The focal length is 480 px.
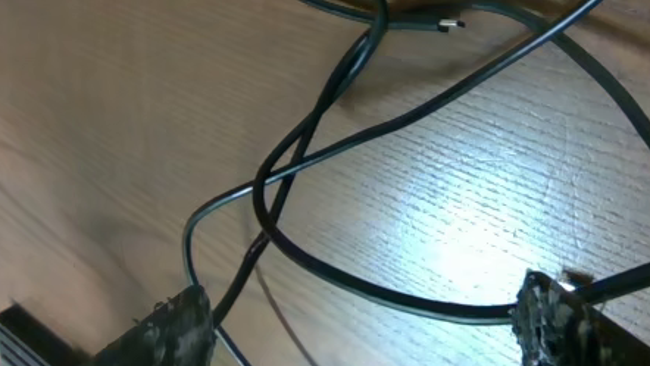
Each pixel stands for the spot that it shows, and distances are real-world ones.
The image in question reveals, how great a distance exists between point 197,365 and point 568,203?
15.2cm

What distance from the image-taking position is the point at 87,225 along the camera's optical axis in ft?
1.263

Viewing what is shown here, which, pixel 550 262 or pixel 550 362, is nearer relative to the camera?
pixel 550 362

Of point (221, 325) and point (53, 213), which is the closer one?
point (221, 325)

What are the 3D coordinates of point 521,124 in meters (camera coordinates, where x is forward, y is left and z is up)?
(0.182, -0.077, 0.023)

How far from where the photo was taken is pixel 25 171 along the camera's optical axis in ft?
1.342

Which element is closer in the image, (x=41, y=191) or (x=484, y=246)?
(x=484, y=246)

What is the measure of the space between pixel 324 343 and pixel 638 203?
18.6cm

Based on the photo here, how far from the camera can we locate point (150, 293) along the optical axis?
1.215ft

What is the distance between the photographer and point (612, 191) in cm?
17.3

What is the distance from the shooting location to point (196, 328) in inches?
3.64

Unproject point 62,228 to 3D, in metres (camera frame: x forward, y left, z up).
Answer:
(0.409, 0.217, -0.037)

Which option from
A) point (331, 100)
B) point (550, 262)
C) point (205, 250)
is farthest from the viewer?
point (205, 250)

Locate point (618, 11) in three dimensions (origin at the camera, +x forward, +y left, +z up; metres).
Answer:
(0.151, -0.099, 0.058)

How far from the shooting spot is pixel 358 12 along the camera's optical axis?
0.201 m

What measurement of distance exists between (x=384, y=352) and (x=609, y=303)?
0.119 meters

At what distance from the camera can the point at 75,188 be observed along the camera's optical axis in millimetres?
375

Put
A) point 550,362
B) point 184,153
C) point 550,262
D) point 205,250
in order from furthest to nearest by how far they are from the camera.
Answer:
point 205,250 → point 184,153 → point 550,262 → point 550,362

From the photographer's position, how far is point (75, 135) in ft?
1.150

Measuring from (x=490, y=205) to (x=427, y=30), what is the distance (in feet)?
0.256

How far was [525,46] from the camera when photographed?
0.167 m

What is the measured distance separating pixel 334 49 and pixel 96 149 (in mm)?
212

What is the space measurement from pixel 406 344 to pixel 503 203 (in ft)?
0.325
